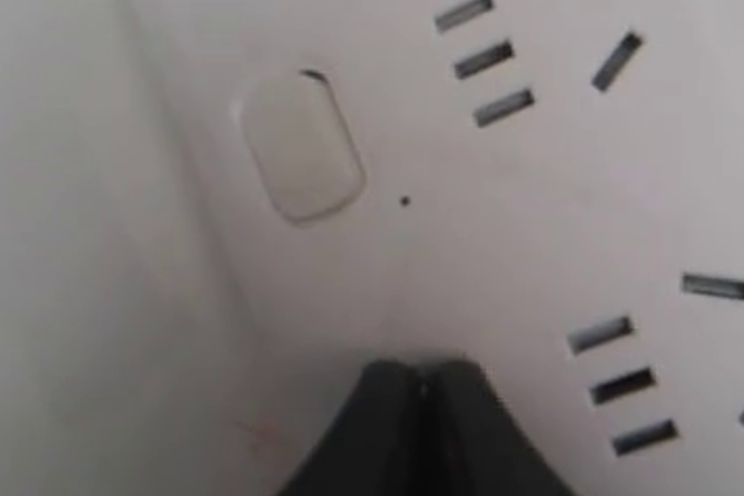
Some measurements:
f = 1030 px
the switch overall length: 2.0 centimeters
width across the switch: 1.4 centimeters
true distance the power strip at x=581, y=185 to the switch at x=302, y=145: 3.7 centimeters
